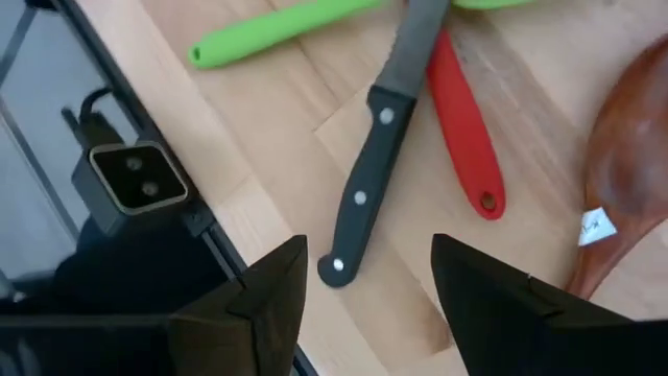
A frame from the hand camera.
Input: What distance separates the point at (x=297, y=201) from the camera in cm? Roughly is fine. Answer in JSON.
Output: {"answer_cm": 19}
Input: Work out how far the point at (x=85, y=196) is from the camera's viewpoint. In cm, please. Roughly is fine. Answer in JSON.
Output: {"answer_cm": 18}
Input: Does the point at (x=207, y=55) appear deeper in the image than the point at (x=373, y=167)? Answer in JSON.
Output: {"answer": true}
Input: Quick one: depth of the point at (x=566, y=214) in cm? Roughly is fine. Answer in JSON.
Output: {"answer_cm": 14}
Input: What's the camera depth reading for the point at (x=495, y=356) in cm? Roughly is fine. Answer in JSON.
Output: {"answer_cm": 7}
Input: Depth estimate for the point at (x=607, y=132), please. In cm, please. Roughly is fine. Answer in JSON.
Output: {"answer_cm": 12}
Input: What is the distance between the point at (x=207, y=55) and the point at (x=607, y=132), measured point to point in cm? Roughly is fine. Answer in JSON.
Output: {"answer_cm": 19}
